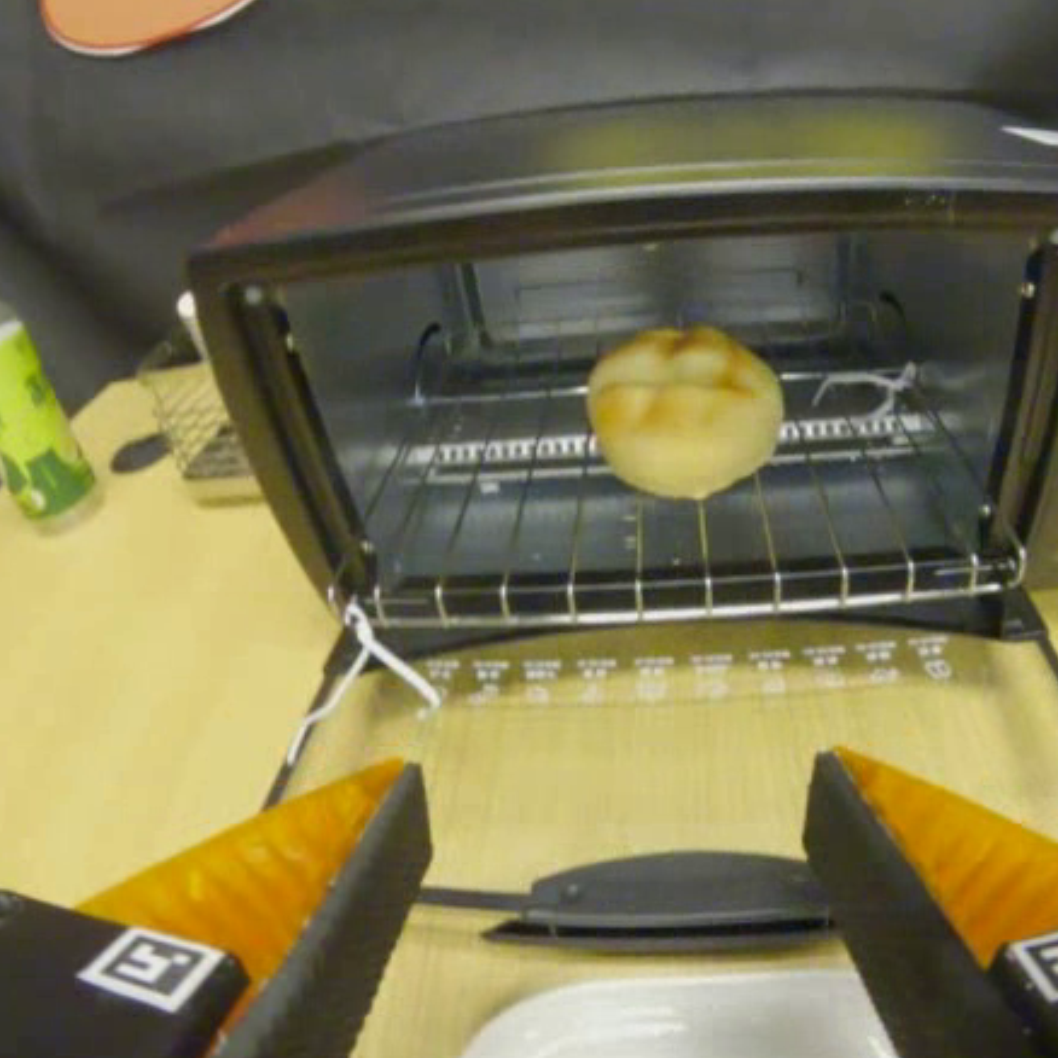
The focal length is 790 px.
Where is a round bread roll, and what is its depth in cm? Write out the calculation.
Pixel: (687, 411)
Edges: (585, 414), (783, 414)
Apparent size = 783 - 585 = 198 px
Real size ≈ 6.5 cm
Depth = focal length · real size / apparent size = 790 · 6.5 / 198 = 25.9 cm
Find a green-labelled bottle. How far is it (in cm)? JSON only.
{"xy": [13, 397], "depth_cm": 35.6}
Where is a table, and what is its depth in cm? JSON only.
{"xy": [66, 723], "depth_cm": 27.3}
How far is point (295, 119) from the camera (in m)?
0.511
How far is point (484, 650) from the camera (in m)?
0.304
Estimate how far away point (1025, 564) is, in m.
0.250
